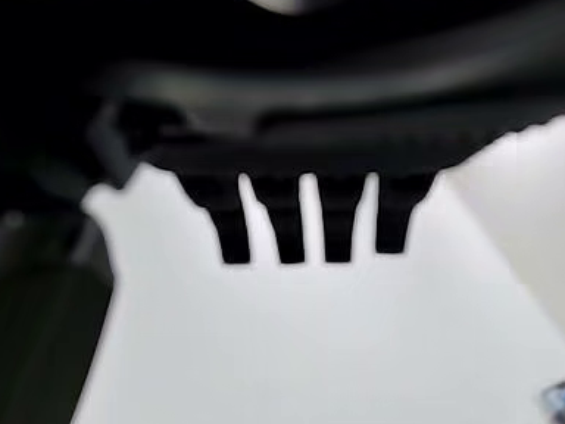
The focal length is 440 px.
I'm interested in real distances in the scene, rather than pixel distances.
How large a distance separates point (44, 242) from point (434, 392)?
3.434 feet

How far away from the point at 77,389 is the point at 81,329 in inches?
0.48

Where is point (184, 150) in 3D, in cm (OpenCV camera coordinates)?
(-1.5, -0.9, 7.1)

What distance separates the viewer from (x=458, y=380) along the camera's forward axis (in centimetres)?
100.5

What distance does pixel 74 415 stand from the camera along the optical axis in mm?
73

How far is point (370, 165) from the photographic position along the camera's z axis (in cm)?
7.6

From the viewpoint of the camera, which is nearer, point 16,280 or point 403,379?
point 16,280

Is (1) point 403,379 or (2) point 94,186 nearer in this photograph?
(2) point 94,186

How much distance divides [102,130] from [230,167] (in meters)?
0.020

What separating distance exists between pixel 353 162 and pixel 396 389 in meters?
0.938

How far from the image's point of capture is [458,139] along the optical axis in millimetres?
69

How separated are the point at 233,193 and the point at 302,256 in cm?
3.4

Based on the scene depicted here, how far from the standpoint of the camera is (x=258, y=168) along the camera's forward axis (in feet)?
0.249

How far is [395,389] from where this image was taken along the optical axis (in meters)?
0.894

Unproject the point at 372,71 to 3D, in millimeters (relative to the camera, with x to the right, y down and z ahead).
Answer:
(11, -17, 57)

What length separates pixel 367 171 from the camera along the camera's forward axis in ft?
0.257

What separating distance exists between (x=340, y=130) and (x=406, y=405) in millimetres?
956

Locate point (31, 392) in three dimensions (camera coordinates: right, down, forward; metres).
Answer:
(-0.034, 0.025, 0.061)

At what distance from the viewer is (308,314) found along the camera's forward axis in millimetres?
914

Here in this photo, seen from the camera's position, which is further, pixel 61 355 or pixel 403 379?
pixel 403 379

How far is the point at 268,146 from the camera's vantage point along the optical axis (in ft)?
0.228
